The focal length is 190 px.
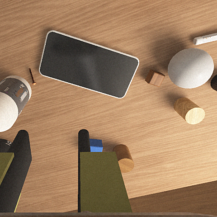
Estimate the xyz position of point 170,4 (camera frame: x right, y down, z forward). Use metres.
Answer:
(0.084, -0.144, 0.288)

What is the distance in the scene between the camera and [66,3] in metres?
0.266

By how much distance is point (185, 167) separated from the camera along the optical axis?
42.1 cm

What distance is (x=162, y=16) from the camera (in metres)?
0.293

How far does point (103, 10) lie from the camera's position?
0.909ft

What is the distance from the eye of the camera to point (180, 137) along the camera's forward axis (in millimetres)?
387

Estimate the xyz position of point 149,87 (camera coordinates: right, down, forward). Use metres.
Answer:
(0.064, -0.036, 0.336)

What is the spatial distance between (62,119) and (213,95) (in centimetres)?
25.9

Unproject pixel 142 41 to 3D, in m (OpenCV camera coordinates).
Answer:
(0.049, -0.100, 0.304)

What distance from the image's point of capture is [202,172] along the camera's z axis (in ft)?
1.413

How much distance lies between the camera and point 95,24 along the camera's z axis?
0.929ft

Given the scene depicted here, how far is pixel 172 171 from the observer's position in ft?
1.383

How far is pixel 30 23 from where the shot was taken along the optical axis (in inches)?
10.55
